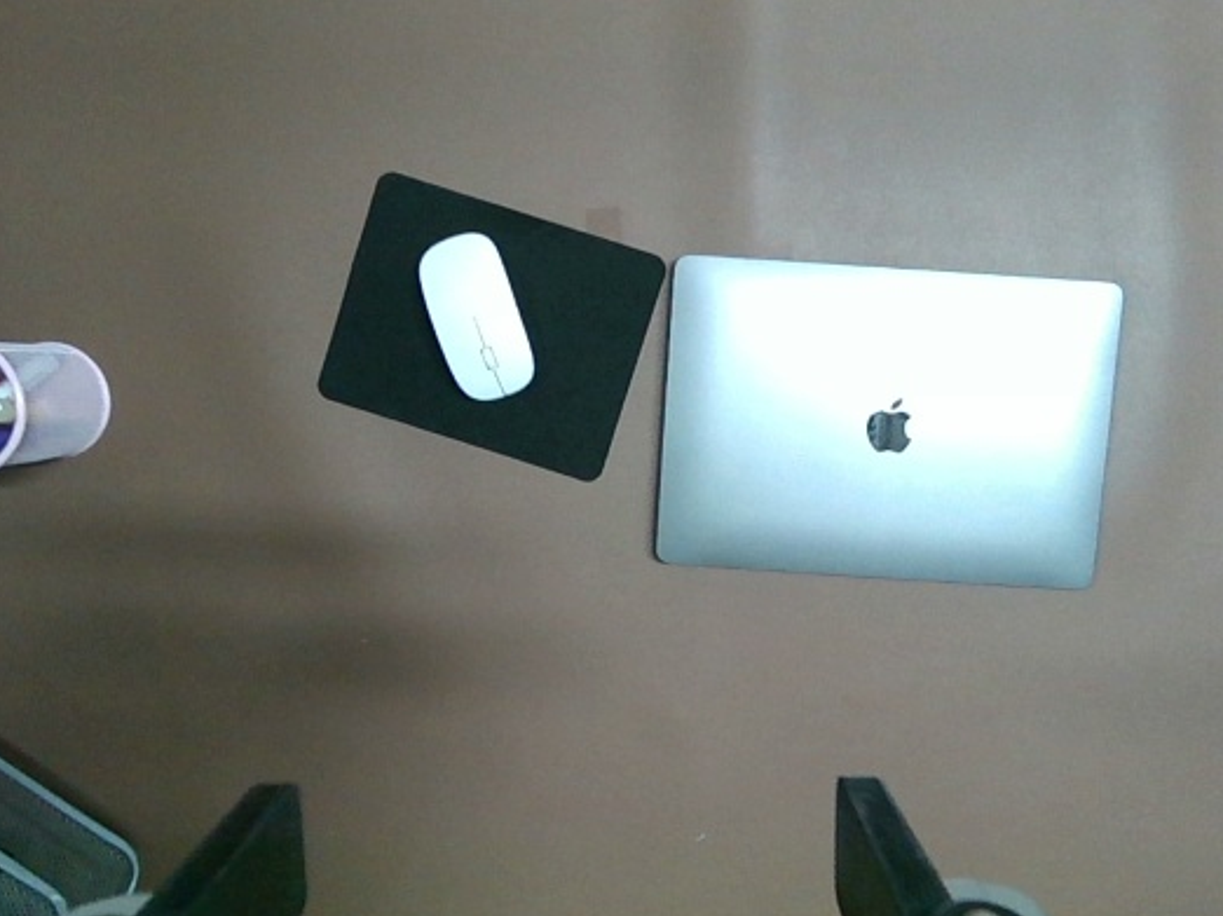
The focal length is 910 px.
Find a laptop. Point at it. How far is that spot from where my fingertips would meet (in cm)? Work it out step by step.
Where the fingertips would meet: at (573, 800), depth ≈ 16.4 cm
Laptop: at (875, 422), depth ≈ 62.0 cm
Forward = object depth - fingertip depth = 62.0 - 16.4 = 45.6 cm
Right of the fingertips ≈ 17.7 cm
Down from the fingertips ≈ -8.6 cm
Distance = √(forward² + right² + down²) = √(45.6² + 17.7² + (-8.6)²) = 49.7 cm
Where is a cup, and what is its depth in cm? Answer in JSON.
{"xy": [64, 411], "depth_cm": 59.7}
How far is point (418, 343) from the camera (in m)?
0.627
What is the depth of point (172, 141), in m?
0.621
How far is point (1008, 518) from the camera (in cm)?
62.2
